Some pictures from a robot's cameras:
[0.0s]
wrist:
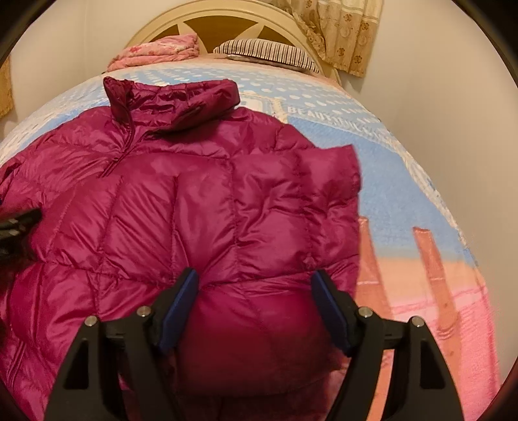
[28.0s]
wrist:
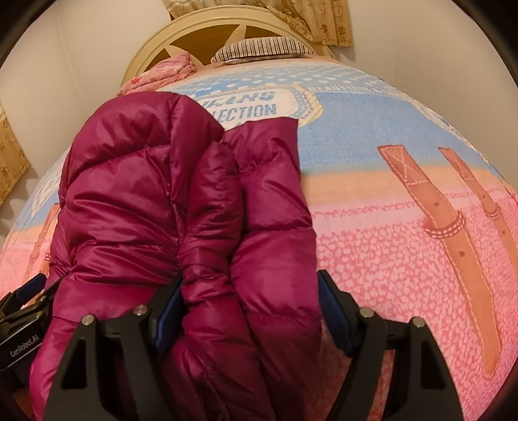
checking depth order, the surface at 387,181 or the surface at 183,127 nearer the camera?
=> the surface at 183,127
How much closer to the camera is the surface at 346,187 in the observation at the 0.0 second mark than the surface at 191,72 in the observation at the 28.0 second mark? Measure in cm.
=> 89.9 cm
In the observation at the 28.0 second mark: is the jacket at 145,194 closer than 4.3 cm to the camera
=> no
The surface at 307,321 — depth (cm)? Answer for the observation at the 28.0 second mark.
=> about 8.9 cm
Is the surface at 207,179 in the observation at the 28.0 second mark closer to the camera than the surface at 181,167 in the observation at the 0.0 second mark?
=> yes
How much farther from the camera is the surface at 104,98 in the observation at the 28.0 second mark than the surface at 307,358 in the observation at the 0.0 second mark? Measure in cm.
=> 118.8 cm
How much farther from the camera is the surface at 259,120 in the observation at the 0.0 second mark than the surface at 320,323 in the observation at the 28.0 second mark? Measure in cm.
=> 12.0 cm
